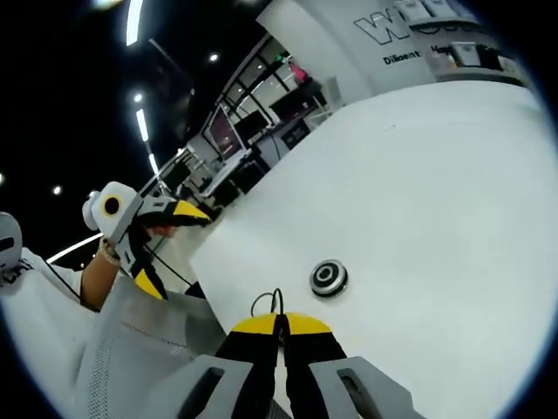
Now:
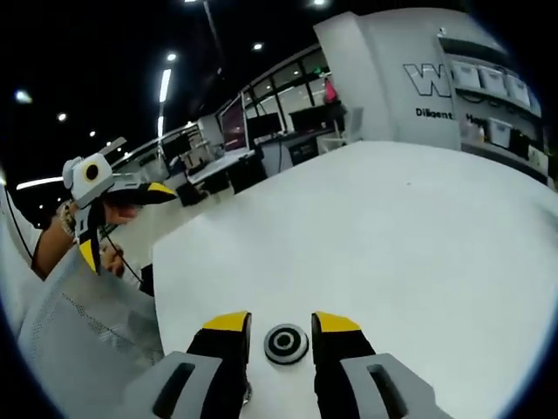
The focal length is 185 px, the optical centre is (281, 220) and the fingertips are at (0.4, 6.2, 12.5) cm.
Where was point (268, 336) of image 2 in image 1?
[311, 275]
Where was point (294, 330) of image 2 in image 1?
[333, 263]
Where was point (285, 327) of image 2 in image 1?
[326, 263]
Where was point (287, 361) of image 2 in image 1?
[330, 291]
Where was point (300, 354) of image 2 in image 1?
[340, 283]
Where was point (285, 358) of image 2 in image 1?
[328, 288]
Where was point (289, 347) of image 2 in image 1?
[329, 278]
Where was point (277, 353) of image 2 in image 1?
[321, 285]
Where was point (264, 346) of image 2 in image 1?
[310, 283]
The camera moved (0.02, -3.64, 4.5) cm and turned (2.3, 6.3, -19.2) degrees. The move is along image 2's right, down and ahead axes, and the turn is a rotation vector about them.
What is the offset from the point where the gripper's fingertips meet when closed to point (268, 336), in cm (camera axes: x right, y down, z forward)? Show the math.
Same point in image 1: (311, 275)
Lens distortion: too large to triangulate
Estimated depth ~ 15.6 cm
Right of the camera ~ -1.2 cm
Down from the camera ~ 11.4 cm
From the fingertips = (right, down, depth) - fingertips = (-1.2, 11.4, 15.6) - (0.4, 6.2, 12.5) = (-1.6, 5.2, 3.1) cm
Between the fingers? no
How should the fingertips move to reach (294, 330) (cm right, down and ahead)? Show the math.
Same point in image 1: (333, 263)
Lens distortion: too large to triangulate
Estimated depth ~ 15.5 cm
Right of the camera ~ 1.2 cm
Down from the camera ~ 10.5 cm
From the fingertips = (right, down, depth) - fingertips = (1.2, 10.5, 15.5) - (0.4, 6.2, 12.5) = (0.8, 4.3, 3.0) cm
Between the fingers? no
